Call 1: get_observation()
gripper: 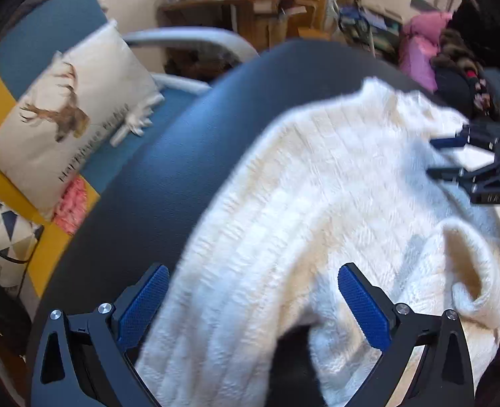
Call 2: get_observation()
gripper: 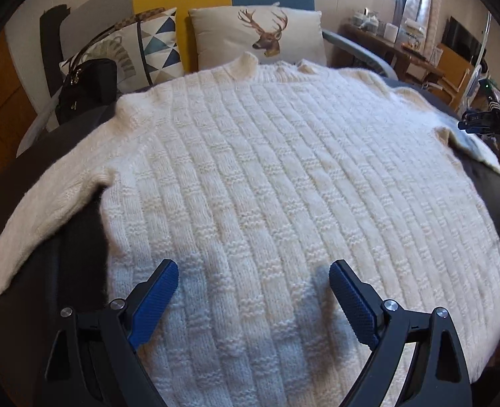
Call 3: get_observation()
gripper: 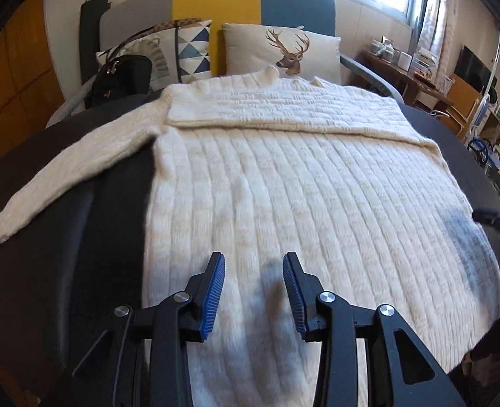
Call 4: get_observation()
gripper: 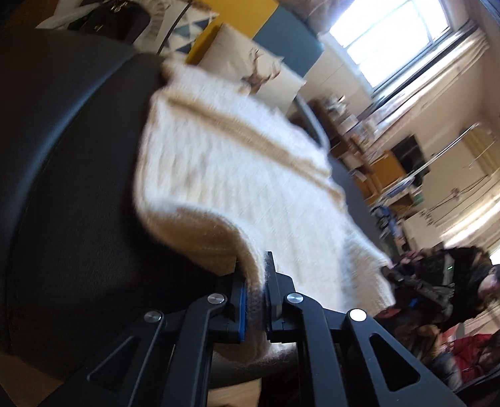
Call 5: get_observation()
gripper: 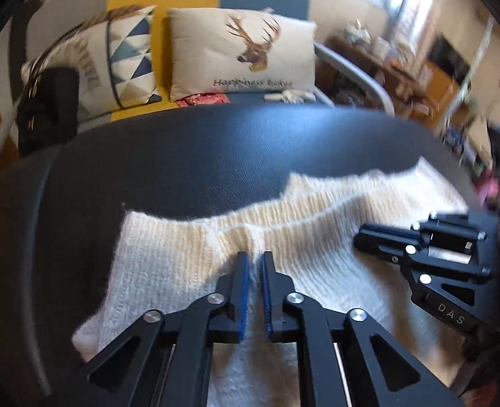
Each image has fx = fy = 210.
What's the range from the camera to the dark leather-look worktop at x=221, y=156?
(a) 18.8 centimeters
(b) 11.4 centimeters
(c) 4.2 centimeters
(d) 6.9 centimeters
a
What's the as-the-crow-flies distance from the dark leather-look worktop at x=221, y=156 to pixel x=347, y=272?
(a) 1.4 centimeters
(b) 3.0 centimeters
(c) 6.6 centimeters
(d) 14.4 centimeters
d
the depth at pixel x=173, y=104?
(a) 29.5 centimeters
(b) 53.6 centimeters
b
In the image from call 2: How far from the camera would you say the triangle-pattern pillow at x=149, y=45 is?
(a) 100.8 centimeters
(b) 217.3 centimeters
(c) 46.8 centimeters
c
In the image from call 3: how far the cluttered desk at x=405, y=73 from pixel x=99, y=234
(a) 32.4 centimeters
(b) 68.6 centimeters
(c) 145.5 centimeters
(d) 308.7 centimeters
c
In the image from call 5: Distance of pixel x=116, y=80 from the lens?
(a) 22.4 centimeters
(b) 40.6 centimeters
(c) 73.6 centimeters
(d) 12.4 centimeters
b
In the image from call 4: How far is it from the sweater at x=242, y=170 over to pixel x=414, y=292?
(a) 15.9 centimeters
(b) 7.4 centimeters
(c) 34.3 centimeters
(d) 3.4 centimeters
c
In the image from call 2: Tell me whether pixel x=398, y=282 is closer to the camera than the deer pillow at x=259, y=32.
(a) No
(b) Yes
b
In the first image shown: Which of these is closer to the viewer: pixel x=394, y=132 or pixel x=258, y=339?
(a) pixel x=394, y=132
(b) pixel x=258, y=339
b
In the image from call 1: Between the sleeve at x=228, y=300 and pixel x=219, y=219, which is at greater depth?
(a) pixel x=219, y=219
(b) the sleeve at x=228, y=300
a
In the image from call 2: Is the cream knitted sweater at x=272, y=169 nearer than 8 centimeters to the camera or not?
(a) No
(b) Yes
a
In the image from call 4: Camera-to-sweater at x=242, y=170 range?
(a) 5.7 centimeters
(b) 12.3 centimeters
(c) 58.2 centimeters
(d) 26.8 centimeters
d
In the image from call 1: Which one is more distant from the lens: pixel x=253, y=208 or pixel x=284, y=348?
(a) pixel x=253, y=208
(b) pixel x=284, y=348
a
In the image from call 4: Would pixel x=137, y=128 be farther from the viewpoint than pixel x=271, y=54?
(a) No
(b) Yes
a
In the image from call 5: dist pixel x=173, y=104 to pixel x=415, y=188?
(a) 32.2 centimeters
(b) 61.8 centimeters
b
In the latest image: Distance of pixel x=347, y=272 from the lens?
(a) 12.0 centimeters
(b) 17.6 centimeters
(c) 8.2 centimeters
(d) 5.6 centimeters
a
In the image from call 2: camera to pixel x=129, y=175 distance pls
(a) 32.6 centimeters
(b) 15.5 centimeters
b
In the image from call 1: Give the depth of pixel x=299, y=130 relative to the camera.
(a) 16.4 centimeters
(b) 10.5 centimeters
a
